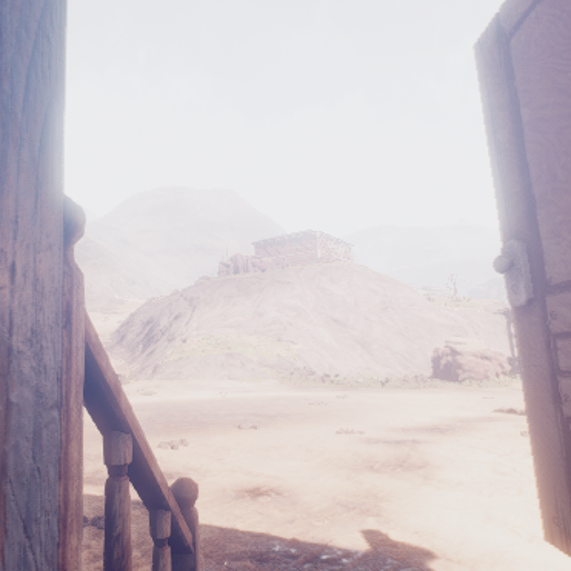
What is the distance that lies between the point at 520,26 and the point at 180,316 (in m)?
34.8

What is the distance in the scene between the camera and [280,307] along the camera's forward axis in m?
34.1

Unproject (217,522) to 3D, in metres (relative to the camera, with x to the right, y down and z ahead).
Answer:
(-0.75, 2.46, 5.19)

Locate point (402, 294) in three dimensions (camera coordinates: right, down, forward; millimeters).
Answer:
(7990, 576, 37374)

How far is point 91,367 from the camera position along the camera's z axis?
3.14 ft

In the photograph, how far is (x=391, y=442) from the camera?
8858 mm

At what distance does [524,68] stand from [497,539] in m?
4.31

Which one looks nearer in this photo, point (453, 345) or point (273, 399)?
point (273, 399)

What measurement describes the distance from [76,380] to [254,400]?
58.0 feet

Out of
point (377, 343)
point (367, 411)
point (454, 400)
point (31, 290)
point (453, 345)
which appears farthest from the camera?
point (377, 343)

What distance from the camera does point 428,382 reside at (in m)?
23.5

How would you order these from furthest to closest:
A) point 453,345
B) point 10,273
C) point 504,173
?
point 453,345, point 504,173, point 10,273

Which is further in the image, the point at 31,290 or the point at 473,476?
the point at 473,476

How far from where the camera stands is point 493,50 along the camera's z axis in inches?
91.7

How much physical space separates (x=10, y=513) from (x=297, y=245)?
5525cm

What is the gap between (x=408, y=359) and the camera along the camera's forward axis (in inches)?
1264

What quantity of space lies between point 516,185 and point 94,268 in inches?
2624

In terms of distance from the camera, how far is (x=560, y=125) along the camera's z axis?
190 centimetres

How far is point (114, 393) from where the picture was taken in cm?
106

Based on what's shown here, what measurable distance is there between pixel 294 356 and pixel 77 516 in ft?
88.0

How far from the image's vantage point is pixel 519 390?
20268 millimetres

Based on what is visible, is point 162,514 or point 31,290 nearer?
point 31,290

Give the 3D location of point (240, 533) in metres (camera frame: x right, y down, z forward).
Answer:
(-0.47, 2.39, 4.87)
